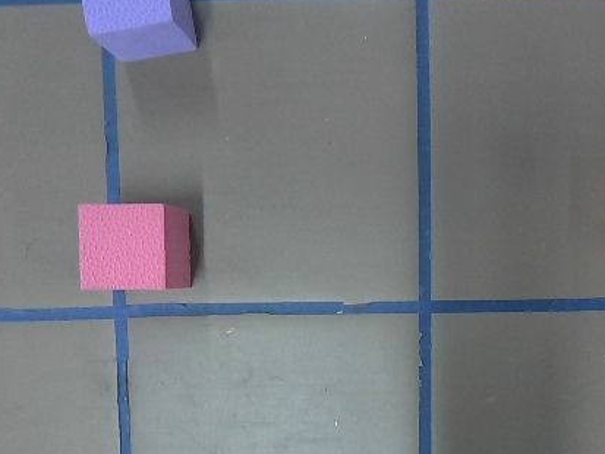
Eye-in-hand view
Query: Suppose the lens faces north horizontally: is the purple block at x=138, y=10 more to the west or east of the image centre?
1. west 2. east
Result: 1.
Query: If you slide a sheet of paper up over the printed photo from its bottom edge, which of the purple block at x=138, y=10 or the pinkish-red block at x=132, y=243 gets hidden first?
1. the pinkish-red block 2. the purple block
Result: 1.
